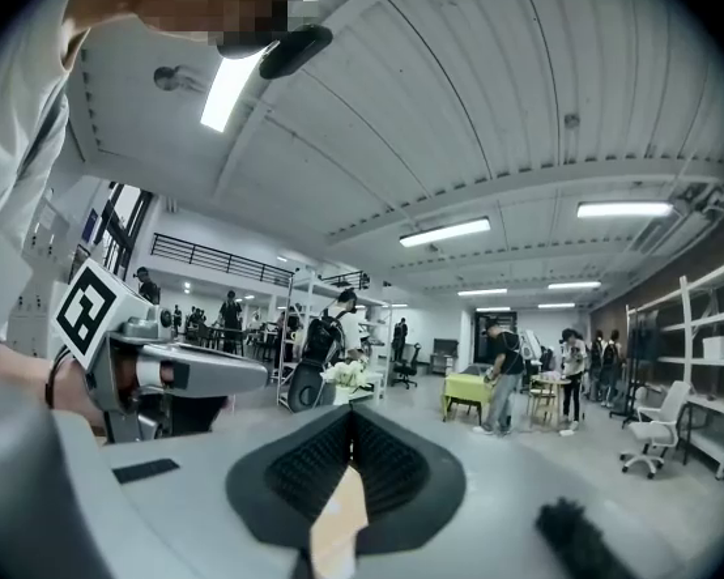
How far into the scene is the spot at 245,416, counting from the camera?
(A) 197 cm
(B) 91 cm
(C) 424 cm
(A)

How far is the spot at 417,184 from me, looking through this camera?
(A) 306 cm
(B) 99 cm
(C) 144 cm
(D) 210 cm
(D)

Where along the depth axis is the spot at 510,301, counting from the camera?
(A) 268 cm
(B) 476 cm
(B)

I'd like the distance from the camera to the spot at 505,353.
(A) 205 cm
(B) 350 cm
(A)

